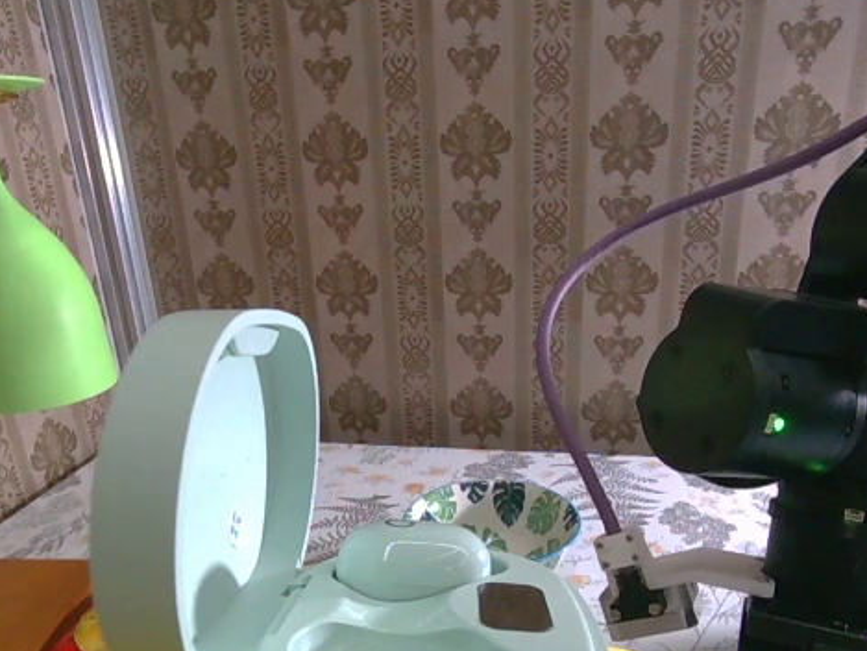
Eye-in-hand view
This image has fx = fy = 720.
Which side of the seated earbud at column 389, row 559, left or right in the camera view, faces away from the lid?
right
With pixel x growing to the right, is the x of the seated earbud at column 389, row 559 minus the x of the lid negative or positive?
positive
